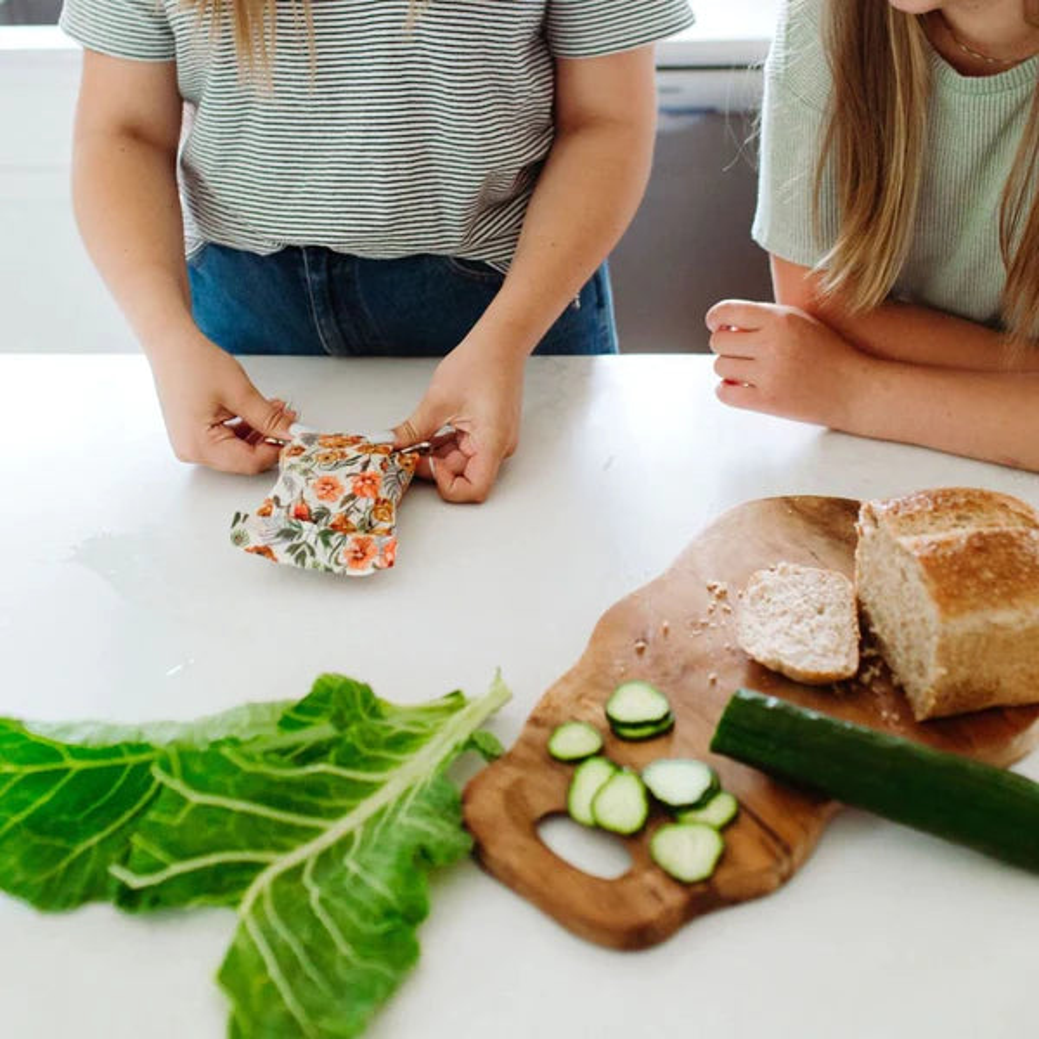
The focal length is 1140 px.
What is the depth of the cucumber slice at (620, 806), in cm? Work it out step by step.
Opposite edges: (623, 768), (623, 836)
True size ≈ 4.6 cm
Apparent size = 836 − 768 = 68 px
Distance = focal length × true size ÷ apparent size = 1140 × 4.6 ÷ 68 = 77.1 cm
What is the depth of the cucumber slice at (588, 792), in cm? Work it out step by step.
Opposite edges: (602, 756), (576, 822)
True size ≈ 4.8 cm
Apparent size = √((602 − 576)² + (822 − 756)²) = 71 px
Distance = focal length × true size ÷ apparent size = 1140 × 4.8 ÷ 71 = 77.1 cm
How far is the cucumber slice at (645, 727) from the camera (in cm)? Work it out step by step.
Opposite edges: (610, 729), (674, 724)
True size ≈ 4.6 cm
Apparent size = √((674 − 610)² + (729 − 724)²) = 64 px
Distance = focal length × true size ÷ apparent size = 1140 × 4.6 ÷ 64 = 81.9 cm
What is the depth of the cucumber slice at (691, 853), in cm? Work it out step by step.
Opposite edges: (649, 847), (724, 847)
True size ≈ 4.8 cm
Apparent size = 724 − 649 = 75 px
Distance = focal length × true size ÷ apparent size = 1140 × 4.8 ÷ 75 = 73.0 cm
